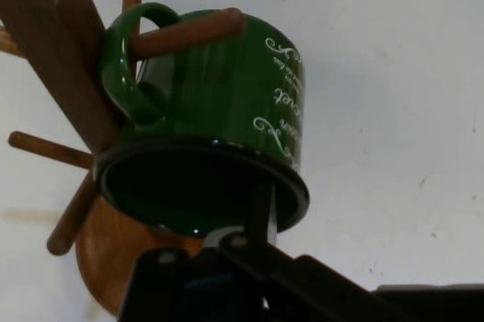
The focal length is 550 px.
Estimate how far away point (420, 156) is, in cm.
49.6
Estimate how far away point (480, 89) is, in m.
0.53
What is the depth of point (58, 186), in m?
0.48
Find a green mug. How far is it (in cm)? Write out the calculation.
Location: (213, 109)
Edges: (126, 117), (301, 125)
Apparent span = √((301 − 126)² + (125 − 117)²) = 175 px
True span ≈ 7.5 cm
Distance from the camera = focal length × true span ÷ apparent span = 550 × 7.5 ÷ 175 = 23.6 cm
